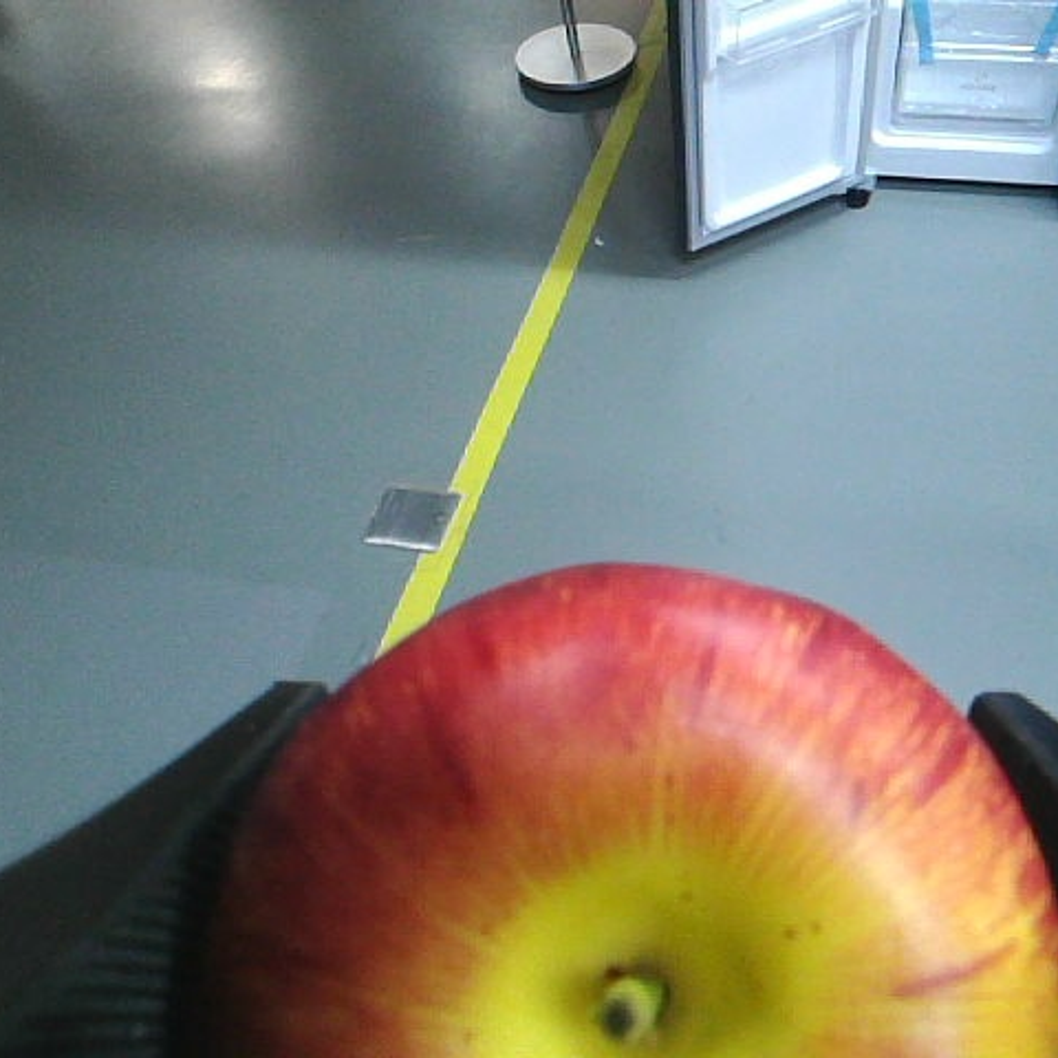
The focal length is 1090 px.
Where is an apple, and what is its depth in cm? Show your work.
Position in the image: (644, 810)
Opposite edges: (247, 811), (1021, 811)
Apparent span = 1021 − 247 = 774 px
Physical span ≈ 6.6 cm
Distance = focal length × physical span ÷ apparent span = 1090 × 6.6 ÷ 774 = 9.3 cm
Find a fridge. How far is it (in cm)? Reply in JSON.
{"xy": [812, 100], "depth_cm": 183.5}
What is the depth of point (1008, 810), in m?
0.094
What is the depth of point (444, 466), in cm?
168.7
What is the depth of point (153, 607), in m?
1.549
